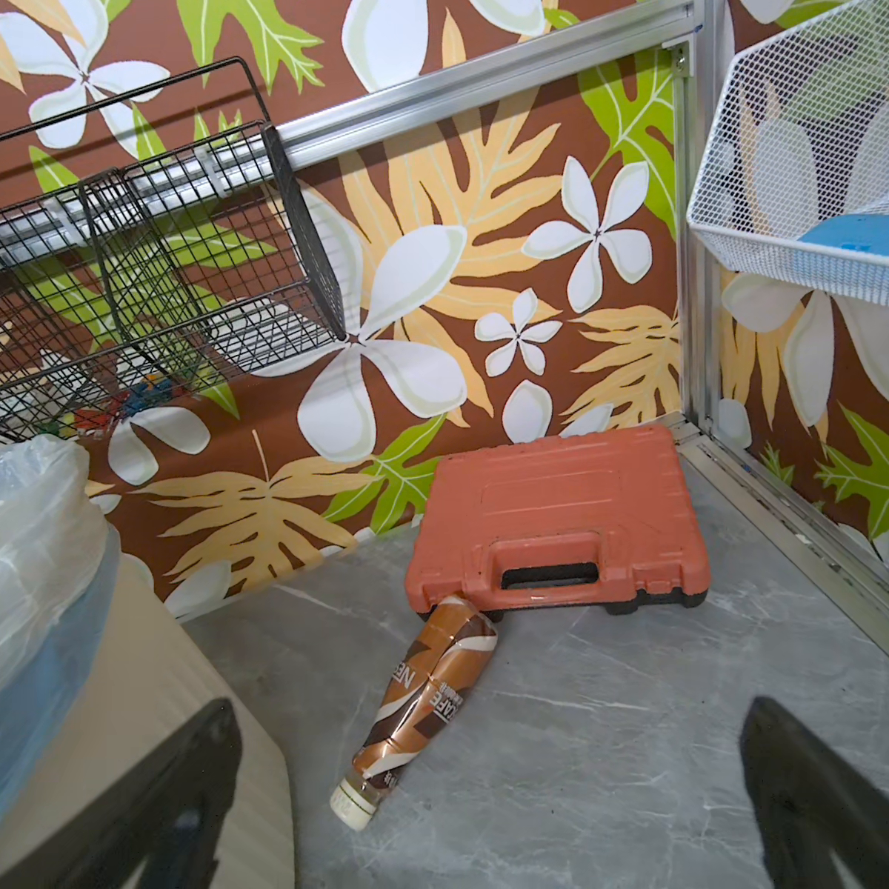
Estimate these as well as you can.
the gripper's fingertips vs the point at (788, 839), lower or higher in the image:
higher
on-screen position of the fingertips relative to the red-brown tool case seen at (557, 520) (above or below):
below
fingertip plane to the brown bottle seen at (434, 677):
20.5 cm
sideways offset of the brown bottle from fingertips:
left by 3.6 cm
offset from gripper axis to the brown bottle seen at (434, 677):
left by 3.6 cm / down by 23.6 cm
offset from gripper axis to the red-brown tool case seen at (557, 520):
right by 7.2 cm / down by 18.4 cm
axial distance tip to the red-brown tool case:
32.4 cm
